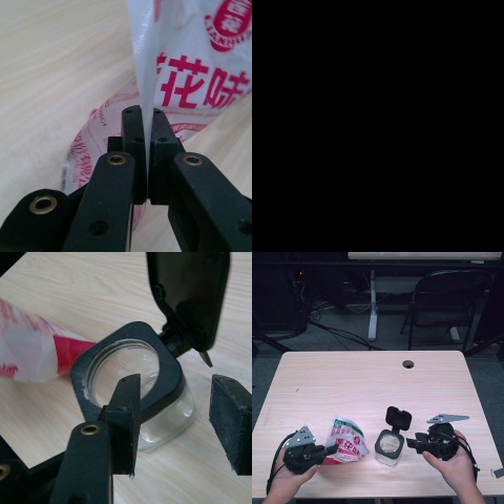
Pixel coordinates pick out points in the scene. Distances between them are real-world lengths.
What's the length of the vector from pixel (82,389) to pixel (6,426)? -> ~179 mm
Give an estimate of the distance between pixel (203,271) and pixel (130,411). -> ~75 mm
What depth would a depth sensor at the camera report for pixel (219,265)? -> ~89 mm
